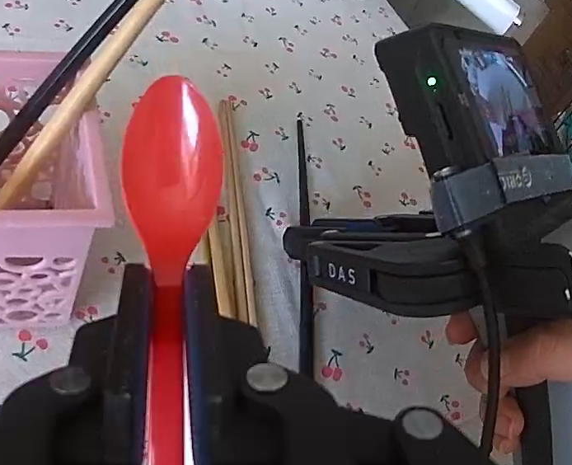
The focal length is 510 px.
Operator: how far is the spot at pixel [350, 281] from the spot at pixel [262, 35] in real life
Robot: Best guess: 28 cm.
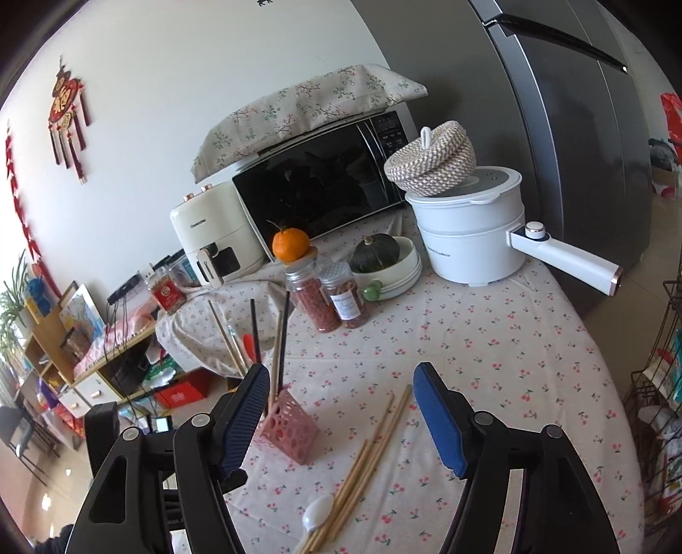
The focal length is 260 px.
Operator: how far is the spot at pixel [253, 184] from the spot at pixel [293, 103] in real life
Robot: Best guess: 22 cm.
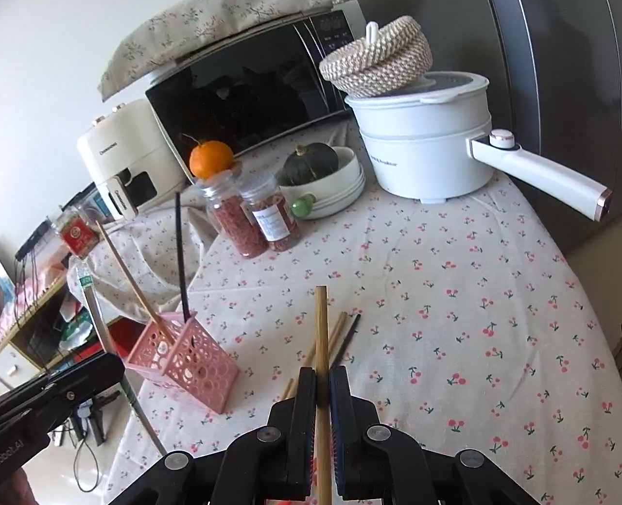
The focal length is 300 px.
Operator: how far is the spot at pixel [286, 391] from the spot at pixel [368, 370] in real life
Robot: Best guess: 9 cm.
